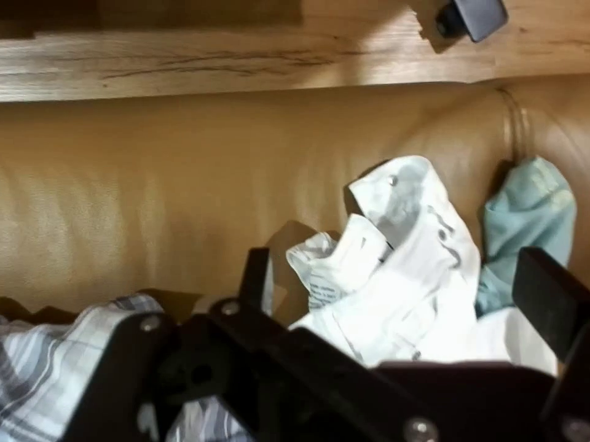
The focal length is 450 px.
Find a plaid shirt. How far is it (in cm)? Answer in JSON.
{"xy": [2, 374], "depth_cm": 27.0}
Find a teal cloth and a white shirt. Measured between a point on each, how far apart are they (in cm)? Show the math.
Teal cloth: pixel (533, 212), depth ≈ 41.3 cm
White shirt: pixel (407, 298), depth ≈ 35.2 cm
Gap across the image ≈ 14.5 cm
Depth gap = 41.3 − 35.2 = 6.1 cm
Straight-line distance = √(gap across the image² + depth gap²) = √(14.5² + 6.1²) = 15.7 cm
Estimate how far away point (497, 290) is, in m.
0.430
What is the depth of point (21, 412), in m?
0.261
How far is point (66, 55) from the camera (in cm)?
73.2
